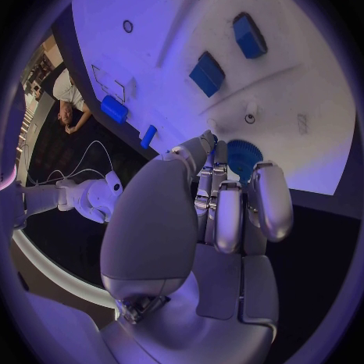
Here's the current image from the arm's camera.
What's the depth of the surface at (207, 114) in this frame?
Approximately 118 mm.

Is the separation between the blue toothed disc at (245, 156) and the camera under 200 mm? (yes/no)
Yes.

At what distance from the camera does the surface at (235, 81) appear?
Approximately 62 mm.

How big is the depth gap between the surface at (222, 130) and the surface at (247, 128)?
Approximately 26 mm.

Measured from the camera, is the surface at (230, 118) farther than the surface at (222, 133)? (yes/no)
No.

